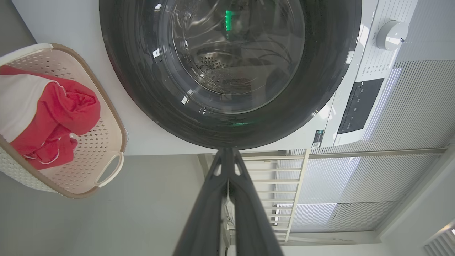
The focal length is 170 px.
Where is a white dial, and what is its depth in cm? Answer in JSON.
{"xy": [391, 33], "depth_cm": 35.5}
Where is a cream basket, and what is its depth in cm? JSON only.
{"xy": [110, 117], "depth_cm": 46.9}
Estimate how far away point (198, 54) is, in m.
0.42
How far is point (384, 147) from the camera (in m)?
1.59
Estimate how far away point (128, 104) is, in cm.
45.9
